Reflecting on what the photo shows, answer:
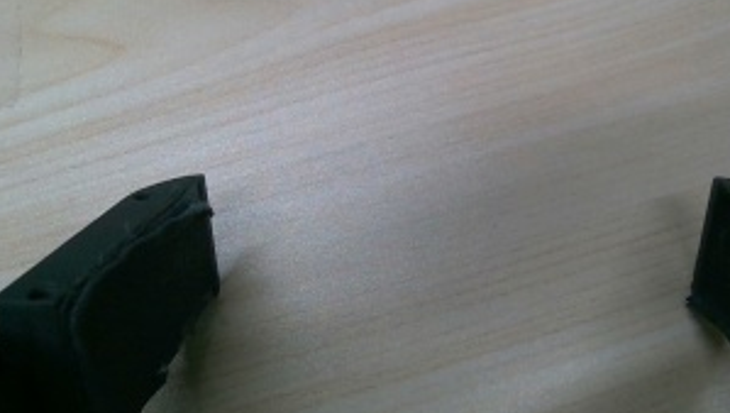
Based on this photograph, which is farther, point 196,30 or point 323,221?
point 196,30

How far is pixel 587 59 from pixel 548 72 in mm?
10

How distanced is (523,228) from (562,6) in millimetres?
62

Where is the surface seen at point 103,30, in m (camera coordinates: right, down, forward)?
(-0.064, -0.043, 0.133)

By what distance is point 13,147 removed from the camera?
12.1 centimetres

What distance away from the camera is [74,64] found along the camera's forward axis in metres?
0.13

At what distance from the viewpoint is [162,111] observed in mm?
123

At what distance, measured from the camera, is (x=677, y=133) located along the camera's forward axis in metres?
0.11

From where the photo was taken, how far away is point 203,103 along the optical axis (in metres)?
0.12

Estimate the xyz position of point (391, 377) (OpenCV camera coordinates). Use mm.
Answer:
(5, 31, 97)

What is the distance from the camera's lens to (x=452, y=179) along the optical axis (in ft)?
0.36

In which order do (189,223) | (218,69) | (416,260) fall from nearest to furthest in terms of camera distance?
(189,223)
(416,260)
(218,69)

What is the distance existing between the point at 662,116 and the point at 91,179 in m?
0.13

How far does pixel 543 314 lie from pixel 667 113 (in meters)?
0.06

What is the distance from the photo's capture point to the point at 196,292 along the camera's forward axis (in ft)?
0.28

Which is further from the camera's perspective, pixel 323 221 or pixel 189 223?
pixel 323 221

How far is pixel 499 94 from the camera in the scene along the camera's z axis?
11.8 cm

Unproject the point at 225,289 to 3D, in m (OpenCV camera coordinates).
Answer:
(-0.026, 0.016, 0.106)

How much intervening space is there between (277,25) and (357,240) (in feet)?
0.20

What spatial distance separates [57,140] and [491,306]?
0.327ft

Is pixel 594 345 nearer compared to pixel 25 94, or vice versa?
pixel 594 345

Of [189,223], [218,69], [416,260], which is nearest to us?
[189,223]

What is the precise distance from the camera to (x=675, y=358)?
93 millimetres
